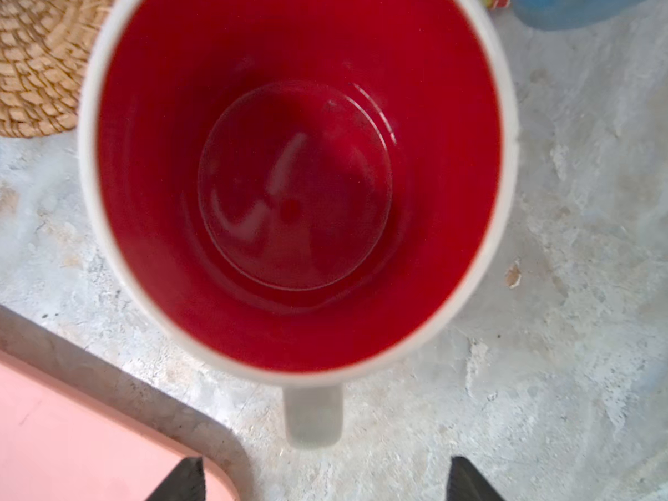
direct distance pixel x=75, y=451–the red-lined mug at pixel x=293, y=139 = 0.154 metres
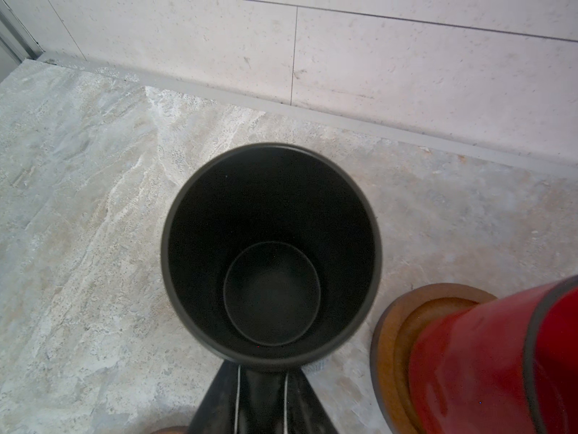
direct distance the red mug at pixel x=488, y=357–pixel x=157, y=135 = 0.290 metres
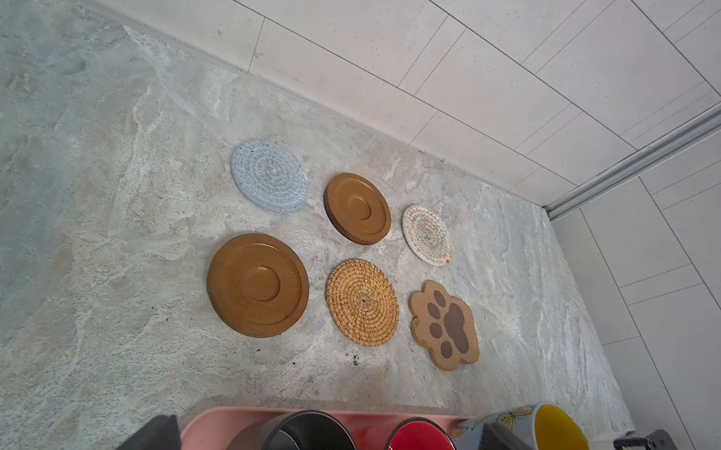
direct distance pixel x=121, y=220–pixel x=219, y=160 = 0.133 metres
